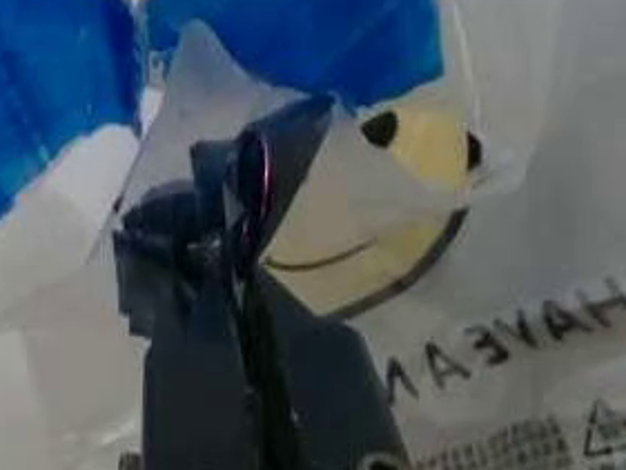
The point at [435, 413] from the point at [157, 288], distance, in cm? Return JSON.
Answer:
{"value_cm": 21.7}
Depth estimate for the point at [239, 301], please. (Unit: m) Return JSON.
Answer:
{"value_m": 0.134}
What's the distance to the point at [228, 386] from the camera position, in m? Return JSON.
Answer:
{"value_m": 0.111}
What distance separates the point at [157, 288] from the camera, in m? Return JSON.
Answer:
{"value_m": 0.136}
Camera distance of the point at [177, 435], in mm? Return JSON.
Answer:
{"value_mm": 101}
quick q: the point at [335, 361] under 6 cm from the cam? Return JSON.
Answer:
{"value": false}
